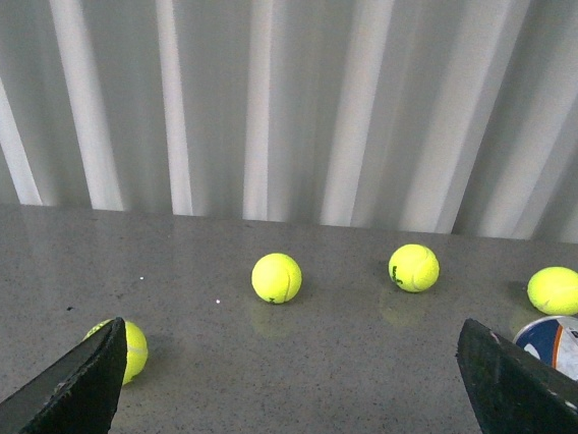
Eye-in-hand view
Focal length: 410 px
the tennis can @ (551, 341) along-axis distance ahead of gripper - 19.8 centimetres
required lateral move for the tennis can @ (551, 341) - right
